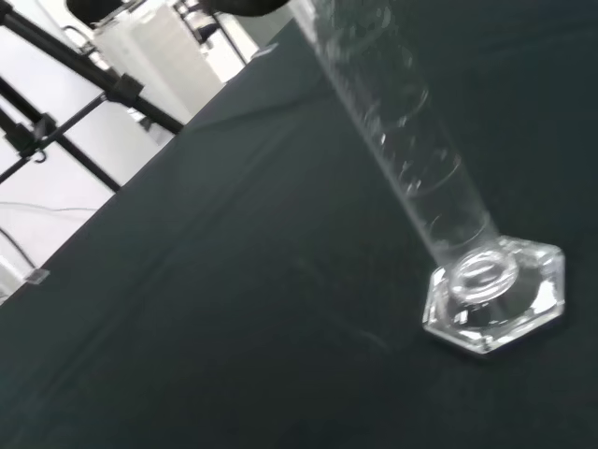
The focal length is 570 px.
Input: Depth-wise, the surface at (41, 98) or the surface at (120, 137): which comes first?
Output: surface at (41, 98)
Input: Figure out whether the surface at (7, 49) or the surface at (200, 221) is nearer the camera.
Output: surface at (200, 221)
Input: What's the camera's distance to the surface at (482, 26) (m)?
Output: 0.47
